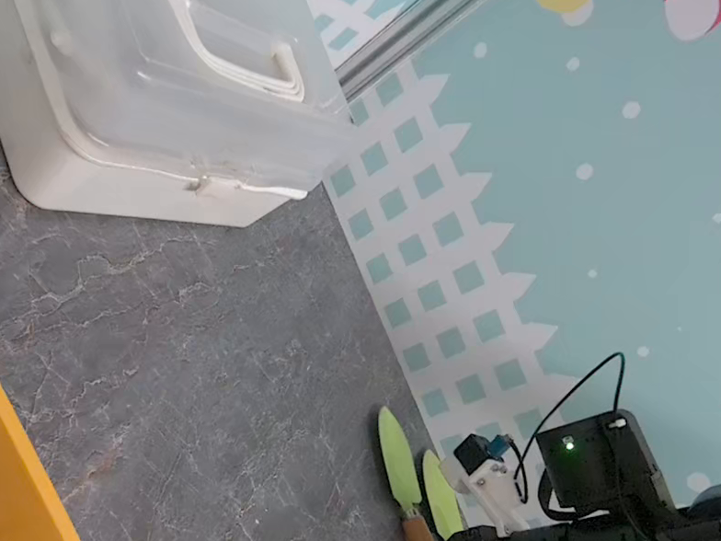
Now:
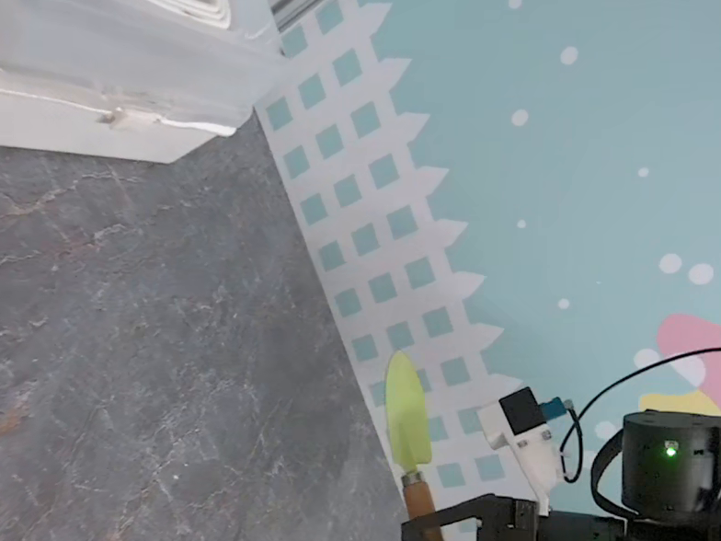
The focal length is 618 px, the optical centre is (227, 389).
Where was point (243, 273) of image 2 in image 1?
[314, 328]
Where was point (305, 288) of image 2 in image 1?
[374, 343]
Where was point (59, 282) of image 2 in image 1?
[148, 335]
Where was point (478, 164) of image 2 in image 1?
[544, 217]
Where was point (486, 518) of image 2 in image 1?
moved
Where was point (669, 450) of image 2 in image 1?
moved
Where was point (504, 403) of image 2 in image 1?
moved
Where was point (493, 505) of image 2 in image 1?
moved
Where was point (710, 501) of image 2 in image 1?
moved
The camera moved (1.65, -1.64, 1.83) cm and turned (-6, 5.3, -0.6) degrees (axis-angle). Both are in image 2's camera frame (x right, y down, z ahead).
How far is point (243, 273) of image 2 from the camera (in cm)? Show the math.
Same point in image 1: (314, 328)
Lens distortion: small, but non-square pixels can throw off triangulation
Depth ~ 60.5 cm
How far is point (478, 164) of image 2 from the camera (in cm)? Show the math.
Same point in image 1: (544, 217)
Lens distortion: small, but non-square pixels can throw off triangulation
Depth ~ 68.0 cm
